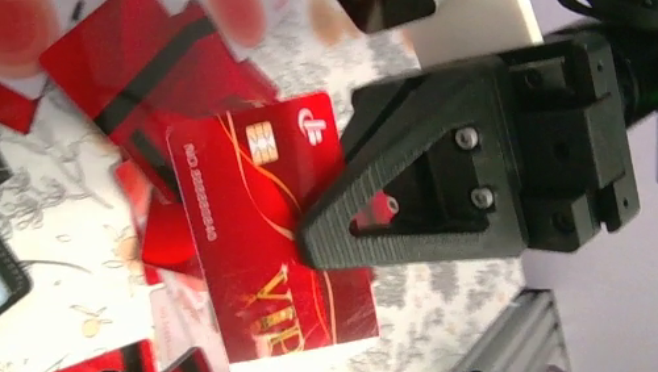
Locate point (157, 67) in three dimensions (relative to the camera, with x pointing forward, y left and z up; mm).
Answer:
(298, 92, 63)

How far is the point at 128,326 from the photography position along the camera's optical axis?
261 mm

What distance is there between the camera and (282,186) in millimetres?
169

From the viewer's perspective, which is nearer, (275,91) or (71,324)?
(71,324)

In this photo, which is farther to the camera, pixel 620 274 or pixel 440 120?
pixel 620 274

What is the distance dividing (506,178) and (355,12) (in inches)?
3.34

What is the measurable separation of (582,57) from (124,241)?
20.7cm

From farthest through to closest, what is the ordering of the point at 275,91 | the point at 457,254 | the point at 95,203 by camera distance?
1. the point at 275,91
2. the point at 95,203
3. the point at 457,254

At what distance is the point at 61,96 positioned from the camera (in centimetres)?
25.3

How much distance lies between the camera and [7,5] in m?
0.237

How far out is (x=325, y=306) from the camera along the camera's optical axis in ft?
0.582

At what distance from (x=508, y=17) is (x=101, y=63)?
7.27 inches

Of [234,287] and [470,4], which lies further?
[470,4]

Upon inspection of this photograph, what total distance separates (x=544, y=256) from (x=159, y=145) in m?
0.614

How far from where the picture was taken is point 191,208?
0.154 metres

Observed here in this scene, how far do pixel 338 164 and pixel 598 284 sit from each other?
2.157ft

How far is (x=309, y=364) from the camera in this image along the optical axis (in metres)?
0.175

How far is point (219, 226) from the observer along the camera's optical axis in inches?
6.22

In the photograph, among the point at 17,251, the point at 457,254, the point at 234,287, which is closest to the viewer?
the point at 234,287

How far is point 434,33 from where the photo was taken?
220 mm

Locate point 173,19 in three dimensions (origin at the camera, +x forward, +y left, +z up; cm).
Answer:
(31.2, 8.7, 9.3)

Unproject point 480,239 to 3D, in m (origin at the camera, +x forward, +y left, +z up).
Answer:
(0.192, -0.050, -0.018)

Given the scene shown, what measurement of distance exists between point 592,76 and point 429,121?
5.0 centimetres
